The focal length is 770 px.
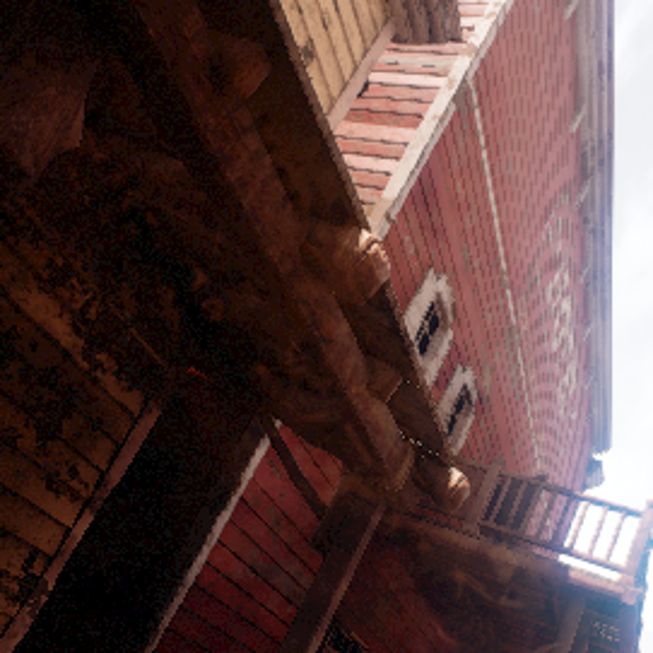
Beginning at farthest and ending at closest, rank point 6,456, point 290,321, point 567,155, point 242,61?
point 567,155
point 6,456
point 290,321
point 242,61

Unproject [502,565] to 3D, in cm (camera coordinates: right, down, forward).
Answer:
(208, 282, 859)

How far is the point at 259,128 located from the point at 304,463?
526cm

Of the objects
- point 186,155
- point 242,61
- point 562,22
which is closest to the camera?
point 242,61

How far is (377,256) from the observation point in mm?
2882

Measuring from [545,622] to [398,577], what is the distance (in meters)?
2.14

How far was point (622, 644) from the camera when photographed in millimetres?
8914

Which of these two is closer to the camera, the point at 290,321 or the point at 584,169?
the point at 290,321

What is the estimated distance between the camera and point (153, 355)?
5.45 m

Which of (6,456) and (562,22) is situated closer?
(6,456)

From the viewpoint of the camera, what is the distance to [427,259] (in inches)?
365

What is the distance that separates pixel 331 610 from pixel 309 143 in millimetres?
2781

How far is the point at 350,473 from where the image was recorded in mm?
4773

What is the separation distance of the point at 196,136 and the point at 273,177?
38cm

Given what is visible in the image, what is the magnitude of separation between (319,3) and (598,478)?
18.8 meters

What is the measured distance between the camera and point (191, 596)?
648cm

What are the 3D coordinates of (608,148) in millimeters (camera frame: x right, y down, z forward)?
(4986, -2995, 14000)

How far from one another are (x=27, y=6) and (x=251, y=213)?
32.7 inches

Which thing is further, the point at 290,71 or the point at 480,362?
the point at 480,362

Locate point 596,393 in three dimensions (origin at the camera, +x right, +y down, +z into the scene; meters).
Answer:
(7.01, 1.83, 19.51)

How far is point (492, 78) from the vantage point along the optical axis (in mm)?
9836

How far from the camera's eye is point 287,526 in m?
7.67

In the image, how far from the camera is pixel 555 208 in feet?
43.4
